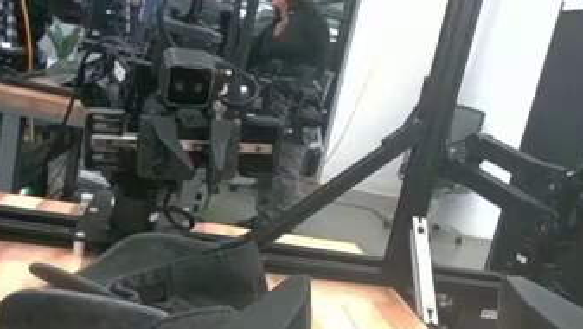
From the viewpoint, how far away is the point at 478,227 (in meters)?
4.152

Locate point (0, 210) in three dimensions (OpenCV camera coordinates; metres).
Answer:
(-0.357, 0.059, 0.736)

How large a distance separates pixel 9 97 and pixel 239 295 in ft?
5.068

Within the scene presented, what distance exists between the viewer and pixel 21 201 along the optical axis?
0.818m

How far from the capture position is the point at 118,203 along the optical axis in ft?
2.326

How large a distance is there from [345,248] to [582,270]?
1.184ft

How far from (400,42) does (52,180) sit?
2.830 m

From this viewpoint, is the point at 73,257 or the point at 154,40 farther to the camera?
the point at 73,257

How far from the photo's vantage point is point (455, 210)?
437.8 centimetres

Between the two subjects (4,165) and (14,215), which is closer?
(14,215)

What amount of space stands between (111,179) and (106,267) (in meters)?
0.127

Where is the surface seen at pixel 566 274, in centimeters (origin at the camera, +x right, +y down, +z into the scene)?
(42.5, 16.9, 81.1)

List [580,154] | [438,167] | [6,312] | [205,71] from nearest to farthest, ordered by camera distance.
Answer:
[6,312]
[205,71]
[438,167]
[580,154]

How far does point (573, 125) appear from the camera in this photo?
8.878ft

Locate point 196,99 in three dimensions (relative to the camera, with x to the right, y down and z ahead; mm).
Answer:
(-90, -62, 564)

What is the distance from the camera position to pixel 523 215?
86.3 cm

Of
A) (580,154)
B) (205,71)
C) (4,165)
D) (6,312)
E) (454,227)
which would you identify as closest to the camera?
(6,312)

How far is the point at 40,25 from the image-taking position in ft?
14.158

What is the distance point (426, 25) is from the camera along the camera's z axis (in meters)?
4.540

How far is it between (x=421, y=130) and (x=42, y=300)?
0.513 metres

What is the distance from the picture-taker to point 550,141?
285.9cm

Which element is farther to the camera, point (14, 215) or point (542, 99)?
point (542, 99)

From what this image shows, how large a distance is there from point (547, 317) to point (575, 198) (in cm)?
81.1
